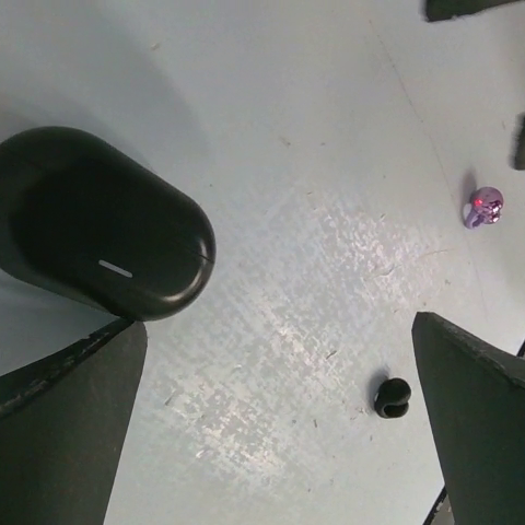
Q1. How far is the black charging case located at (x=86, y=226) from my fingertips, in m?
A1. 0.065 meters.

